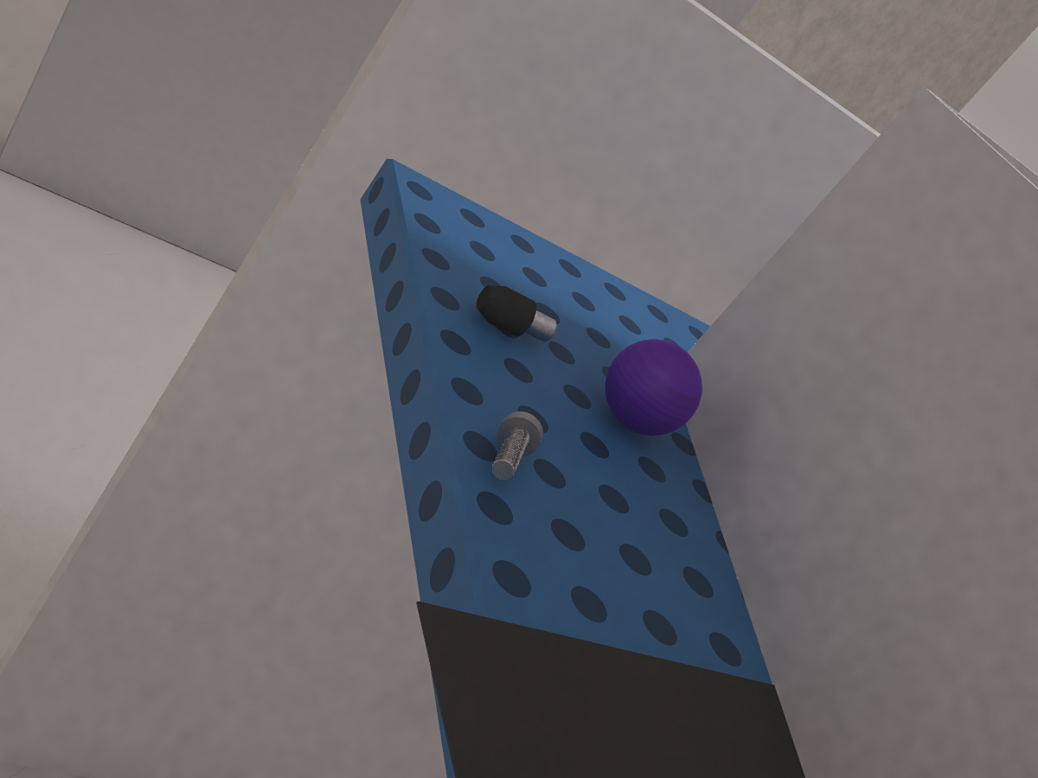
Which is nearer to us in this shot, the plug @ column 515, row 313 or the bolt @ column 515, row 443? the bolt
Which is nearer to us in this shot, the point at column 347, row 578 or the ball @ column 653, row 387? the ball @ column 653, row 387
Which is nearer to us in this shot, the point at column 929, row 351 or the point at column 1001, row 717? the point at column 1001, row 717
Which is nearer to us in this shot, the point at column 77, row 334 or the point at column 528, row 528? the point at column 528, row 528
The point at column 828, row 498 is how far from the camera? approximately 39.1 centimetres
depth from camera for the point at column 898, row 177 approximately 44.2 centimetres
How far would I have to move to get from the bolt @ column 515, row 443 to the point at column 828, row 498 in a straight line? approximately 11.7 centimetres
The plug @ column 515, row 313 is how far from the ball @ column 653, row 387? approximately 6.4 centimetres
